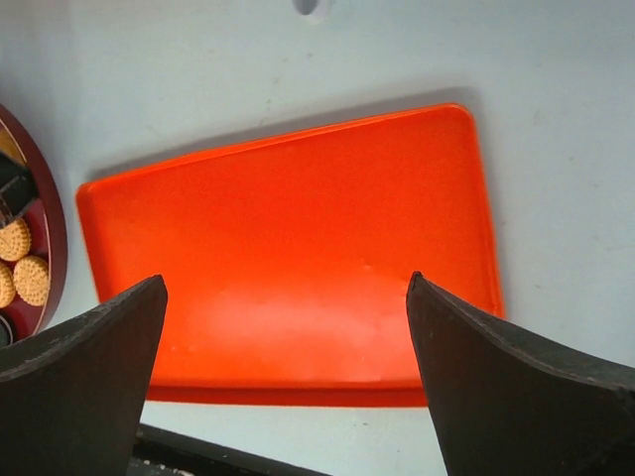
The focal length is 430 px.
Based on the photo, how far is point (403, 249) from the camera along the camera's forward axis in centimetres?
30.3

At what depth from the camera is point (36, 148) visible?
0.360m

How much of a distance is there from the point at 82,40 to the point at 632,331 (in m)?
0.454

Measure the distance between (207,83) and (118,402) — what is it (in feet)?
0.883

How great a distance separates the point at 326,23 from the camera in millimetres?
289

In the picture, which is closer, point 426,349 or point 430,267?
point 426,349

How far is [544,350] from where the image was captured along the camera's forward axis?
8.9 centimetres

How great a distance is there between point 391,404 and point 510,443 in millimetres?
253

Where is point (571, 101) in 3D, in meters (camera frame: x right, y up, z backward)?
(0.149, 0.081, -0.261)

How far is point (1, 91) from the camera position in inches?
14.70

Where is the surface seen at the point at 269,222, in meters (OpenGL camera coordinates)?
(-0.037, 0.012, -0.325)

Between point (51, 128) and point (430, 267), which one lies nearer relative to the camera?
point (430, 267)

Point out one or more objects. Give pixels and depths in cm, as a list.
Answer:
- lid [292,228]: 32.1 cm
- plate [54,248]: 36.5 cm

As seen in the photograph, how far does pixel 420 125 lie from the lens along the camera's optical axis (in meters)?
0.285

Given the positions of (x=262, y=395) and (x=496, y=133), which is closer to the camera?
(x=496, y=133)

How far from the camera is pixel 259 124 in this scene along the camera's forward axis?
1.031 feet

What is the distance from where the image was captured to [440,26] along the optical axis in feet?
0.890

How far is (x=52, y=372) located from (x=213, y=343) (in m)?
0.296
